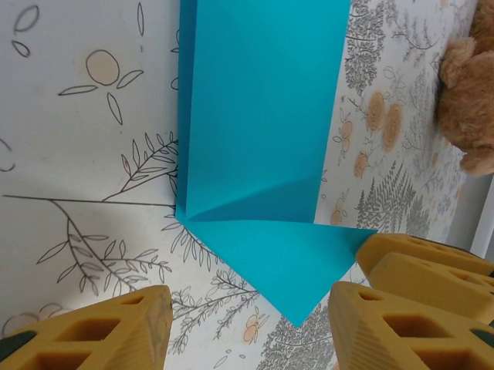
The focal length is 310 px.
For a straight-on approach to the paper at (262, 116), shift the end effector 0.2 inches to the right and 1.7 inches up.
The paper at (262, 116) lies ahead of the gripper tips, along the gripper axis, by 2.3 inches.
